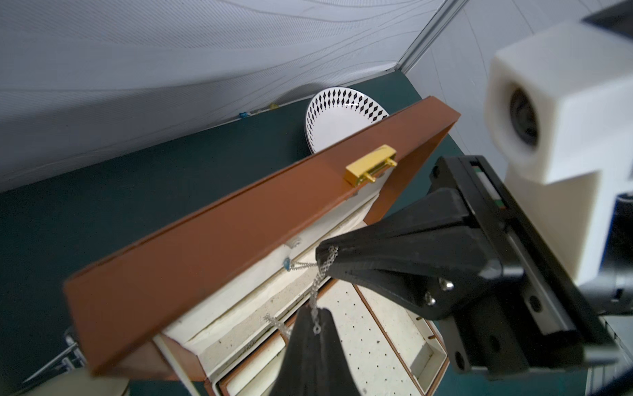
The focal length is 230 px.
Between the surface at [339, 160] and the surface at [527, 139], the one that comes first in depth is the surface at [527, 139].
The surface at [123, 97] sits 23cm from the camera.
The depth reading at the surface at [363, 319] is 26cm.
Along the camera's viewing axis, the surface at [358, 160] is 11cm out.
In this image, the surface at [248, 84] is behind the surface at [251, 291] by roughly 15cm.
